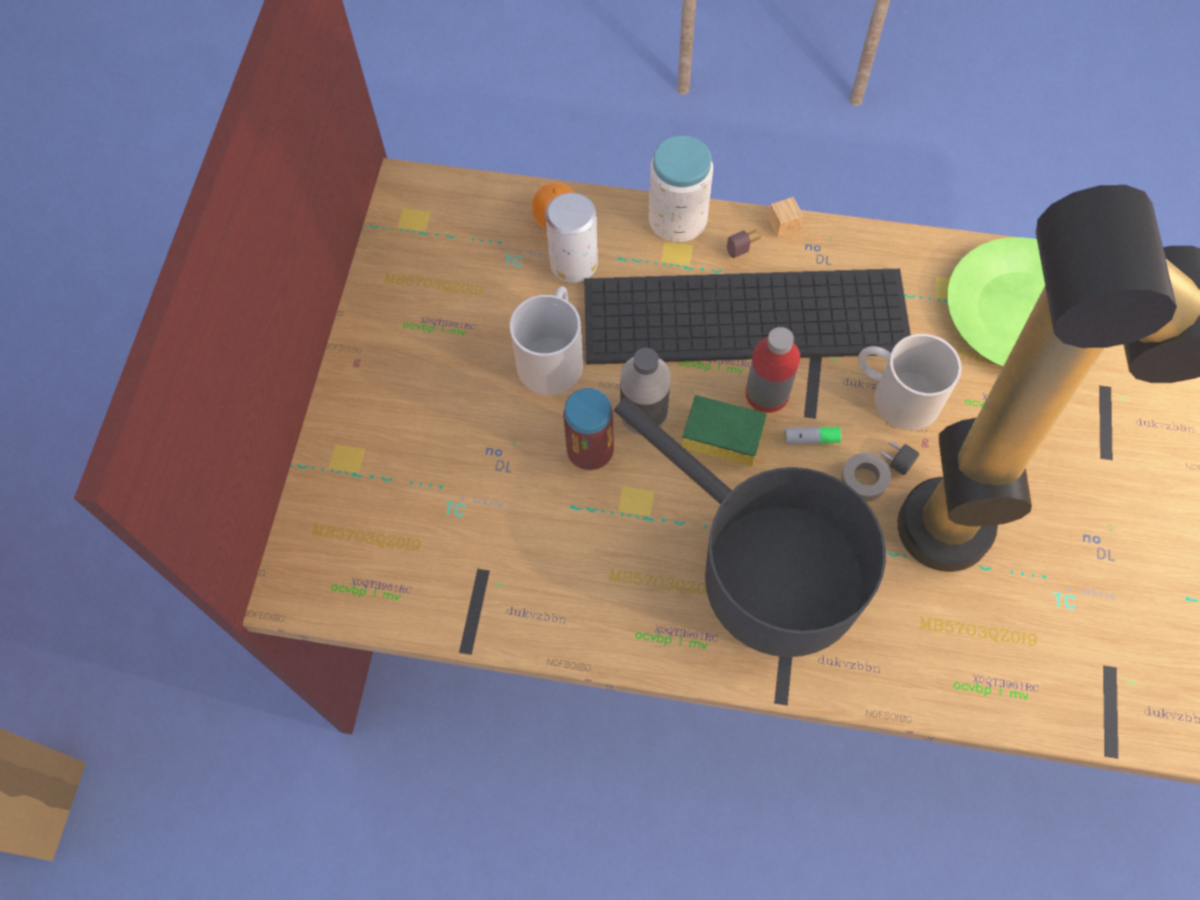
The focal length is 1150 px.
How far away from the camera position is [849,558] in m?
1.418

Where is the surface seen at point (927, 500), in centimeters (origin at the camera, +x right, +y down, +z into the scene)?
(40.2, 6.2, 141.5)

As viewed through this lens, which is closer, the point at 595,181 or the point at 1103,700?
the point at 1103,700

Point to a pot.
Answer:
[782,551]

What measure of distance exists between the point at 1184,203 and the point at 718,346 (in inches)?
56.35

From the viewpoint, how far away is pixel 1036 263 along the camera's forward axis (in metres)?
1.585

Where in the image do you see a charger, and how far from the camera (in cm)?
(902, 458), 145.0 cm

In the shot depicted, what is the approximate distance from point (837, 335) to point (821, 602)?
0.367 metres

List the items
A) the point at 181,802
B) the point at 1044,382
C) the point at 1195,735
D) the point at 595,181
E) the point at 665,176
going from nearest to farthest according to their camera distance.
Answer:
1. the point at 1044,382
2. the point at 1195,735
3. the point at 665,176
4. the point at 181,802
5. the point at 595,181

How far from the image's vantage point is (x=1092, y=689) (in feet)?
4.430

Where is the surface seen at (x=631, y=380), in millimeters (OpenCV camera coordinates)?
(38, -84, 1398)

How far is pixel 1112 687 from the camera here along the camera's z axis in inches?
53.19

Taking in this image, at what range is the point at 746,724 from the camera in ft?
6.485

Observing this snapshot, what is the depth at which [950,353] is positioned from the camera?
4.721ft

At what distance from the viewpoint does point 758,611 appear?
1.392m

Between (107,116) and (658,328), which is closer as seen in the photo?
(658,328)

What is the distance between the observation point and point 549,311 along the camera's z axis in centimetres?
149.5

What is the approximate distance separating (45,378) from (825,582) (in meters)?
1.655

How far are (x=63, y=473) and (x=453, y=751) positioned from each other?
0.931m
